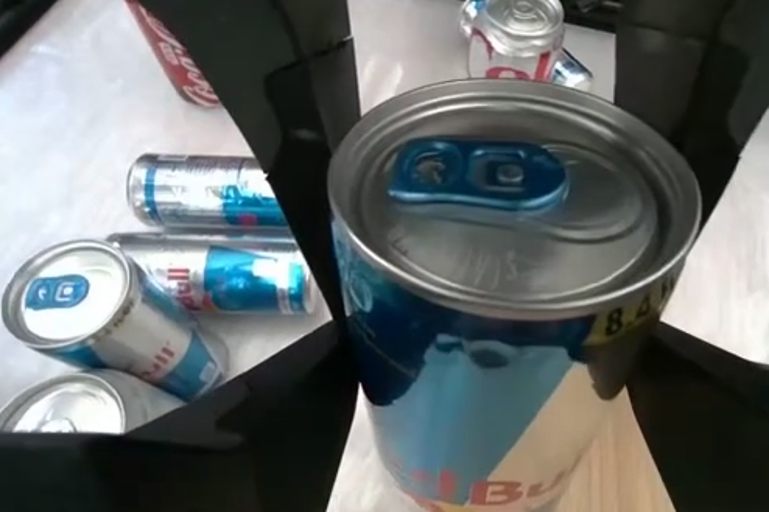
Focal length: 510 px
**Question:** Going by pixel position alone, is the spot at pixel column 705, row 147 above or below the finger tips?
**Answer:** above

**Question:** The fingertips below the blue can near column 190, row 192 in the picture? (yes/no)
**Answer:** yes

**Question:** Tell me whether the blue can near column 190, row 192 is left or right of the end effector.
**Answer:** left

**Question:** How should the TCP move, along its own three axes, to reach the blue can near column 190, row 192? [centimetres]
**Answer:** left: 18.4, down: 2.8, forward: 23.9

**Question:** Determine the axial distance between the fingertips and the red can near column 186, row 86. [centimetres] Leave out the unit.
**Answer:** 33.8

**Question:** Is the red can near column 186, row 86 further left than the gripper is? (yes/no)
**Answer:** yes

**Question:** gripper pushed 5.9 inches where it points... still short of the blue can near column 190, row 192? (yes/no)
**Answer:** yes

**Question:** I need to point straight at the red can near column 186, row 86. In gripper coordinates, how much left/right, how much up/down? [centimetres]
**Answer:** left: 22.4, up: 3.7

